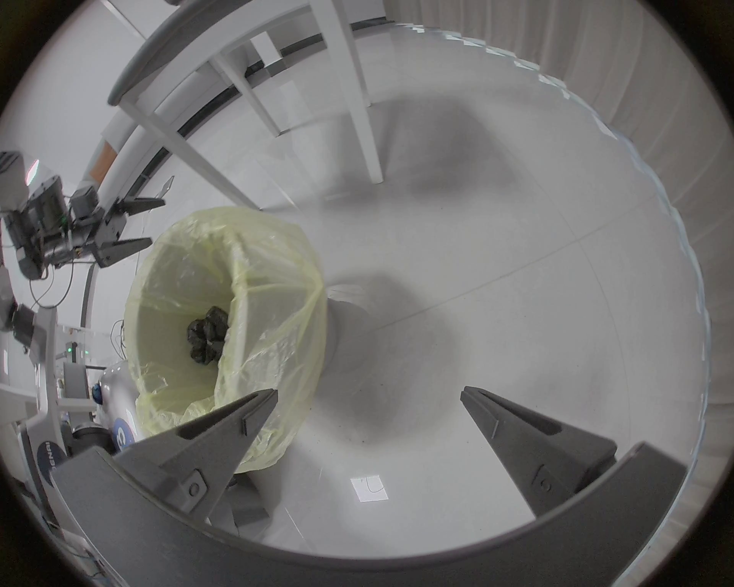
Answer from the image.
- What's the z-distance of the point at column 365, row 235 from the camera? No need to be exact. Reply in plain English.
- Roughly 38 centimetres.
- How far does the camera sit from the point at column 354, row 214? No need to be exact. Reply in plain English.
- 40 centimetres, roughly.
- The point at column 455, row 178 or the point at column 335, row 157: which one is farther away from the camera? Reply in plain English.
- I'd go with the point at column 335, row 157.
